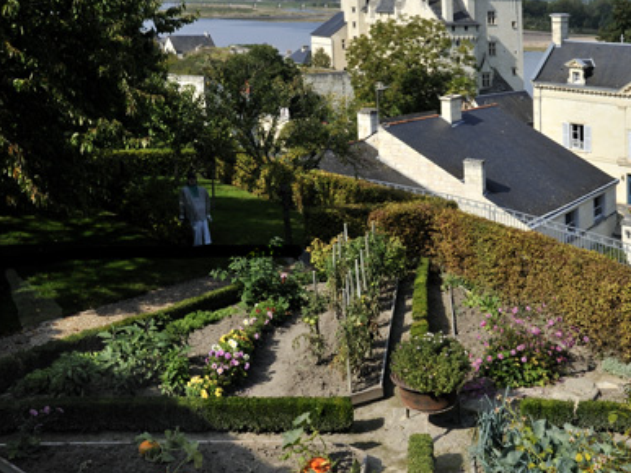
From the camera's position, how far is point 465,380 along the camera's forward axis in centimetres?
1265

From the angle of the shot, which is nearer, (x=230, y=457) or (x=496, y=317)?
(x=230, y=457)

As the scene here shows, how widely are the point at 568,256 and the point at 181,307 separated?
24.9ft

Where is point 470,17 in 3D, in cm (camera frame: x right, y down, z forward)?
(1273, -1806, 6666)

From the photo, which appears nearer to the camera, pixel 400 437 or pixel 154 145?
pixel 400 437

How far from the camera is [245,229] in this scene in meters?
23.5

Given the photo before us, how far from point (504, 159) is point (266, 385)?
51.2ft

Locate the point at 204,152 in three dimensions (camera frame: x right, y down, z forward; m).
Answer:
(-2.80, -2.14, 21.31)

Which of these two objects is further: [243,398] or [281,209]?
[281,209]

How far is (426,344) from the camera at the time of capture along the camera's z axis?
11938mm

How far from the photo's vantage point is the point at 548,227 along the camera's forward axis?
2424cm

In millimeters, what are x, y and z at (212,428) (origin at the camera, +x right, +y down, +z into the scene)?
(-1442, 2717, 12057)

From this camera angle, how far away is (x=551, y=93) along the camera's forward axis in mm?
39995

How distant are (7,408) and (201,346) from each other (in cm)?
366

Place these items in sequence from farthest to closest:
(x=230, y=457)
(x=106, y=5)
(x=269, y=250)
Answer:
(x=269, y=250), (x=106, y=5), (x=230, y=457)

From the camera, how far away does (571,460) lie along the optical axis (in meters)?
9.21

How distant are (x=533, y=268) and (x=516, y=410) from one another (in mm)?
5539

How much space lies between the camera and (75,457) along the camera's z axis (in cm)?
1120

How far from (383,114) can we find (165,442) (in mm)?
31776

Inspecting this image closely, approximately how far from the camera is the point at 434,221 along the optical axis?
19.0 metres

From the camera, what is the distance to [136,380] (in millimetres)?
13440

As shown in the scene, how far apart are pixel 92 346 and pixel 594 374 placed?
8731 mm

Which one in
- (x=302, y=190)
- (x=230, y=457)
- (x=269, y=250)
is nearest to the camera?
(x=230, y=457)
